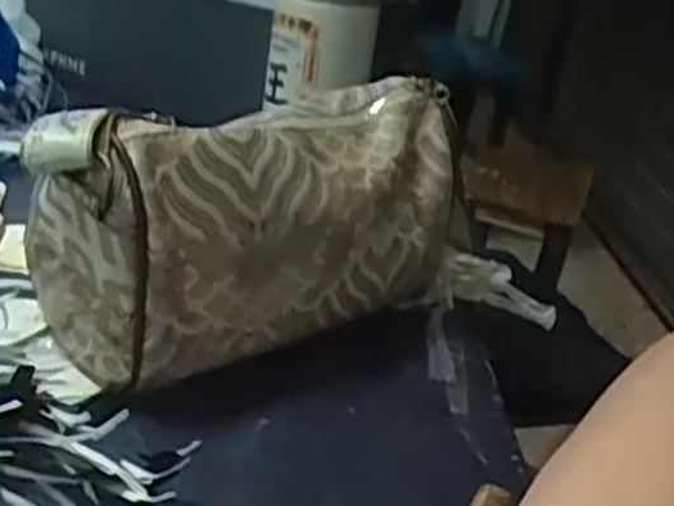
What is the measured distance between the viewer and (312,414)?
0.47m

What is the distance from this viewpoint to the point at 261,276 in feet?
1.50

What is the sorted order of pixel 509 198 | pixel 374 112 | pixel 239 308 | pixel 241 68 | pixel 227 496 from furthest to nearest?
pixel 509 198 > pixel 241 68 > pixel 374 112 > pixel 239 308 > pixel 227 496

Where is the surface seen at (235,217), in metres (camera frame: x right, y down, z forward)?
(-0.050, -0.017, 0.439)

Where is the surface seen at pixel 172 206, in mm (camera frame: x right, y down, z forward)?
(-77, -22, 423)

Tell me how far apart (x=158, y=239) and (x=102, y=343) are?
0.224 ft

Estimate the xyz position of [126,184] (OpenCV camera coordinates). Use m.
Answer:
(-0.095, -0.031, 0.405)

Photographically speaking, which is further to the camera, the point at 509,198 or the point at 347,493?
the point at 509,198

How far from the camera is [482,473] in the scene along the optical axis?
462 millimetres

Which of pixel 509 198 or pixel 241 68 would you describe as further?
pixel 509 198

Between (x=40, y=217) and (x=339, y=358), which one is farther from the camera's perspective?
(x=339, y=358)

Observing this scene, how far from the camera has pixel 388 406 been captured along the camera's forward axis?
497 millimetres

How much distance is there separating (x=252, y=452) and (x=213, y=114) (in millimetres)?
448

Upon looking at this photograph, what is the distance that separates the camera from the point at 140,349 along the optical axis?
1.420 ft

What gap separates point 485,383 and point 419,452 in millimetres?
84

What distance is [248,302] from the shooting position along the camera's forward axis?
460 mm

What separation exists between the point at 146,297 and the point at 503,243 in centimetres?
147.8

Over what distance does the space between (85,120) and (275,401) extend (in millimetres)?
171

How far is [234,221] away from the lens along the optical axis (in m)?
0.44

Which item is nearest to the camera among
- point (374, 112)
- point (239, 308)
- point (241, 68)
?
point (239, 308)

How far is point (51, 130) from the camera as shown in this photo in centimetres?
41.0

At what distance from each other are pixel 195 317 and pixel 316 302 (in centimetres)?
7.8

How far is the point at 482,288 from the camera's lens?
0.60 metres
